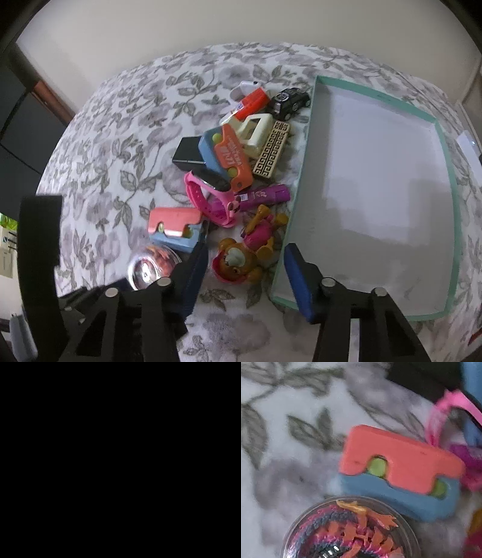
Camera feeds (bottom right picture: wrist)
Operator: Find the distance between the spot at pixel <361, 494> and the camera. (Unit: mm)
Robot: 124 mm
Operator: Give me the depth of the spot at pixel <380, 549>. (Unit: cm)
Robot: 10.2 cm
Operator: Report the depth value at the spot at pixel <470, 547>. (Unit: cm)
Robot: 14.0 cm
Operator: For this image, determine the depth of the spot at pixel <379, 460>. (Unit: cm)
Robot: 12.6 cm
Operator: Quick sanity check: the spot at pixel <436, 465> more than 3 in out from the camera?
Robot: Yes
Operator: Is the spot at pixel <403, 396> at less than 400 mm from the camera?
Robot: Yes
